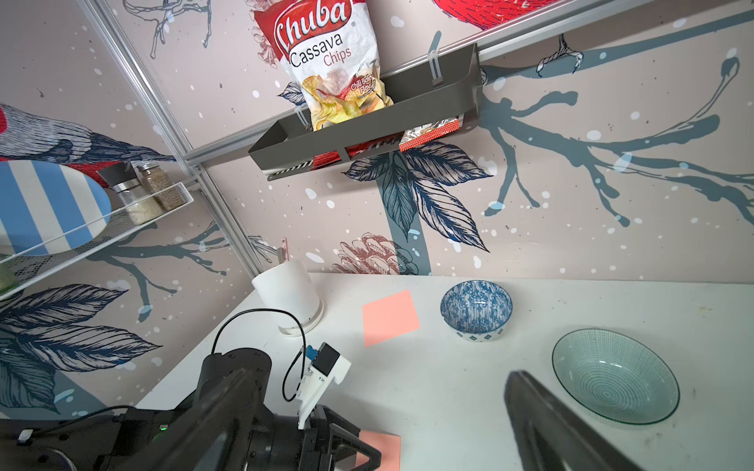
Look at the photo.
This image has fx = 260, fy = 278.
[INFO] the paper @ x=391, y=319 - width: 5 in
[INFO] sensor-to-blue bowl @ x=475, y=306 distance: 20 in
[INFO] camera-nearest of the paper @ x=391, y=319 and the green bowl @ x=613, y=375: the green bowl
